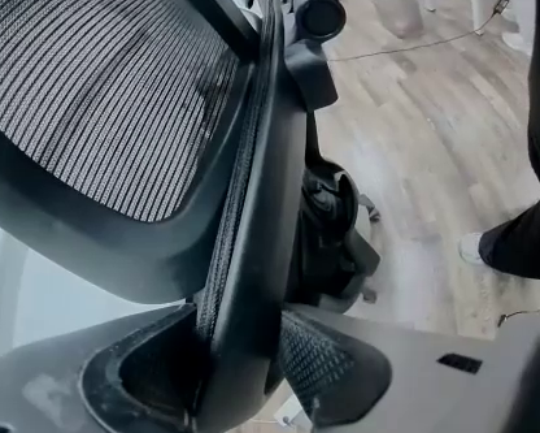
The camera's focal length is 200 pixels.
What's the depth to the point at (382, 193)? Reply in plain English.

The estimated depth of the point at (382, 193) from the camera is 38.4 inches.

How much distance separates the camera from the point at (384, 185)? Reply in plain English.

Seen from the camera, the point at (384, 185) lies at a depth of 38.4 inches.

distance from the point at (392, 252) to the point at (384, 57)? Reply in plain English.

The straight-line distance between the point at (392, 252) and the point at (384, 57) is 52.5 inches.

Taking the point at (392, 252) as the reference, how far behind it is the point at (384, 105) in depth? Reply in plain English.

With the point at (392, 252) set to zero depth, the point at (384, 105) sits at 7.3 inches.

